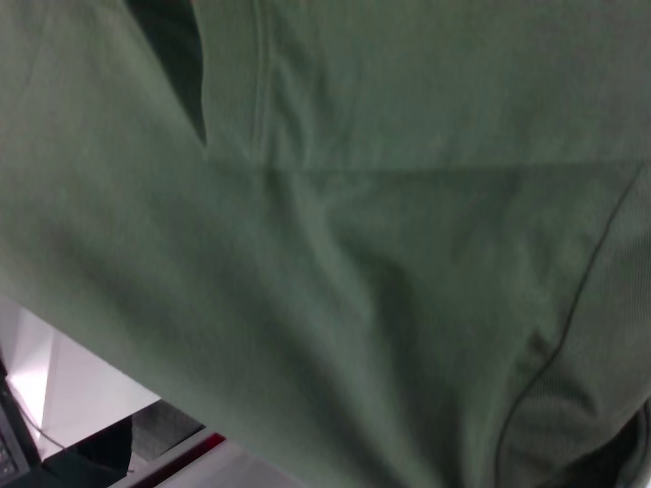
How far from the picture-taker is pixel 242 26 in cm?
24.8

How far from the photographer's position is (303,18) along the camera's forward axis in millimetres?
238

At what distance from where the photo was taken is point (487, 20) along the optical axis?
205 millimetres

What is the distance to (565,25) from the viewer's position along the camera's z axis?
7.64 inches

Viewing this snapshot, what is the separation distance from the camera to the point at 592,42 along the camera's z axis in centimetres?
19.1
